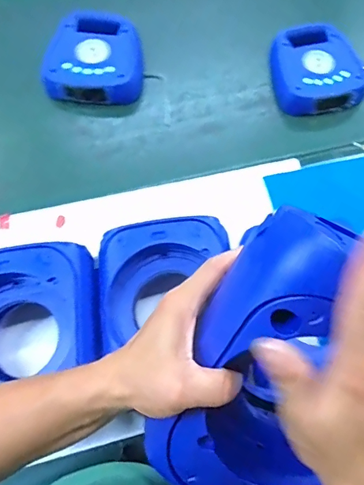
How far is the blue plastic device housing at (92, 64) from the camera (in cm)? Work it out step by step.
Endpoints: (43, 58), (143, 57)
Real size ≈ 17.3 cm
Size in the image = √((143 - 43)² + (58 - 57)²) = 100 px
Focal length ≈ 430 px
Distance from the camera = focal length × real size / size in the image = 430 × 17.3 / 100 = 74.4 cm
